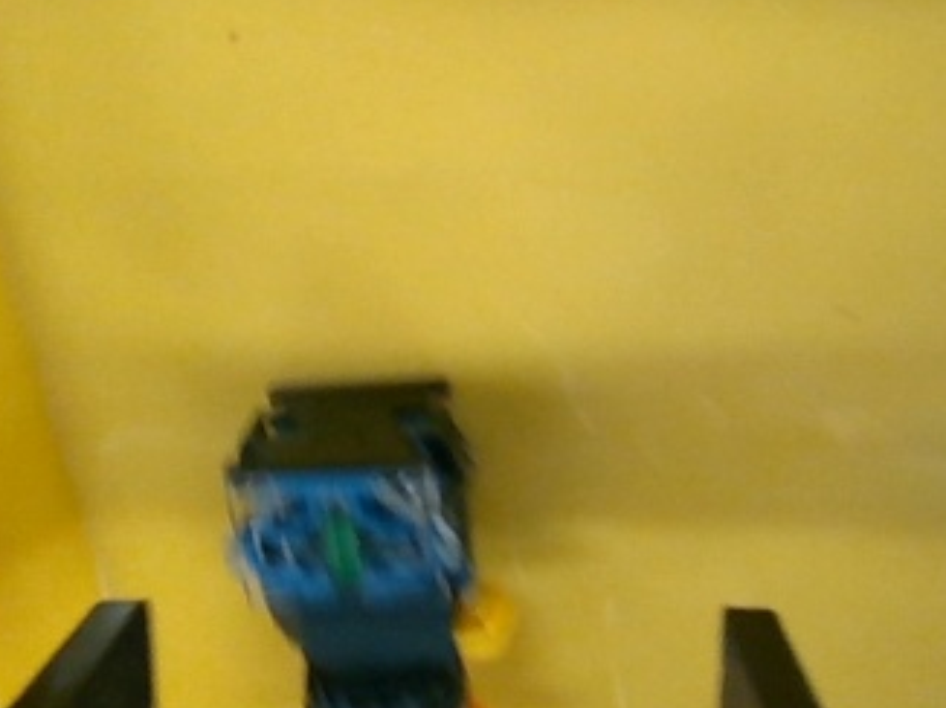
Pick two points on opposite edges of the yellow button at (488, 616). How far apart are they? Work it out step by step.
Physical size: about 1.3 cm
Endpoints: (481, 659), (493, 587)
Apparent size = sqrt((493 - 481)^2 + (659 - 587)^2) = 73 px
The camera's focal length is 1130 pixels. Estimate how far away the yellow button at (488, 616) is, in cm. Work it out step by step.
Distance from the camera = focal length * physical size / apparent size = 1130 * 1.3 / 73 = 20.1 cm
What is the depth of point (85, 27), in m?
0.177
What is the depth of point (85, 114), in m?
0.183
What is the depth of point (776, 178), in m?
0.181
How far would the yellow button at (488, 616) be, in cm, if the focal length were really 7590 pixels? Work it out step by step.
Distance from the camera = focal length * physical size / apparent size = 7590 * 1.3 / 73 = 135.2 cm
